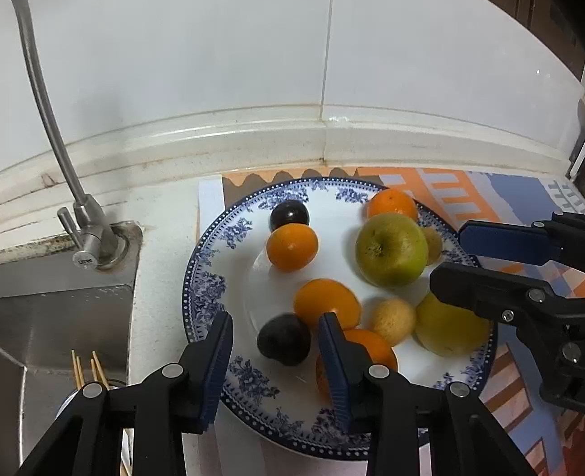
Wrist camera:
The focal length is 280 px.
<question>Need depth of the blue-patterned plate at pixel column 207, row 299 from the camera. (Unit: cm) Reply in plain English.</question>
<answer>The camera is separated from the blue-patterned plate at pixel column 207, row 299 by 15.8 centimeters.</answer>
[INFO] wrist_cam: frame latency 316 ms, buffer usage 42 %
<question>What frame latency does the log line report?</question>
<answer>The log line reports a frame latency of 316 ms.</answer>
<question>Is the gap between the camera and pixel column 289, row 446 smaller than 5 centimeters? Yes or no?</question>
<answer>No.</answer>
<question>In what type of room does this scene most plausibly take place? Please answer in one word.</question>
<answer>Kitchen</answer>
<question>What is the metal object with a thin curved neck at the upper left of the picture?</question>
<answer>A metal faucet</answer>
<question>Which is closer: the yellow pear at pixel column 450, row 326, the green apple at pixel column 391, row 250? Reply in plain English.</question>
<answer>For the yellow pear at pixel column 450, row 326 versus the green apple at pixel column 391, row 250, closer to the camera is the yellow pear.</answer>
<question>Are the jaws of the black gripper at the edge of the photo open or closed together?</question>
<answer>The gripper's jaws are open.</answer>
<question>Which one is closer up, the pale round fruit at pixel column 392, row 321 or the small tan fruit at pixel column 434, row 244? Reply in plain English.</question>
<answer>Depth-wise, of the pale round fruit at pixel column 392, row 321 and the small tan fruit at pixel column 434, row 244, the nearer is the pale round fruit.</answer>
